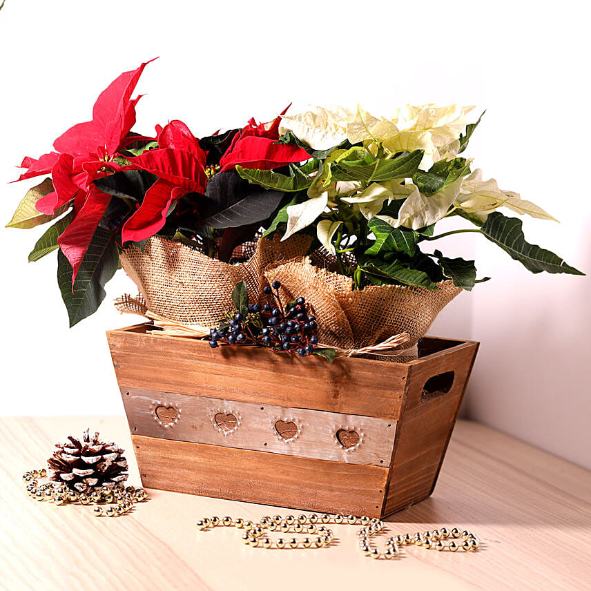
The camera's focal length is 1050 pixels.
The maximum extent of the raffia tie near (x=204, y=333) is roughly 28.8 cm.
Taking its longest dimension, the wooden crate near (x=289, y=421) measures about 30.3 cm.
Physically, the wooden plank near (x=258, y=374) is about 27.2 cm in length.
